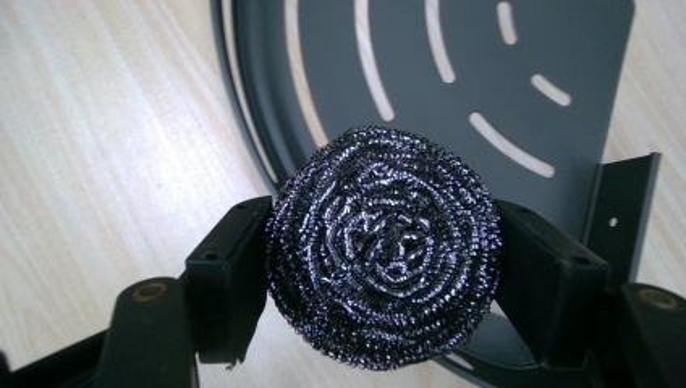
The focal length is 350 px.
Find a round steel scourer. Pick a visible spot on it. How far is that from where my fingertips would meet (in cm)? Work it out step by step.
Where the fingertips would meet: pixel (370, 214), depth ~ 11.2 cm
Round steel scourer: pixel (384, 241), depth ~ 6.7 cm
Forward = object depth - fingertip depth = 6.7 - 11.2 = -4.5 cm
Right of the fingertips ~ -0.1 cm
Down from the fingertips ~ 0.3 cm
Straight-line distance = sqrt(forward**2 + right**2 + down**2) = sqrt((-4.5)**2 + (-0.1)**2 + 0.3**2) = 4.5 cm
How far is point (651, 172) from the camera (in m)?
0.157
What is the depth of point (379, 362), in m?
0.068
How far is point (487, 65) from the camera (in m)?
0.196
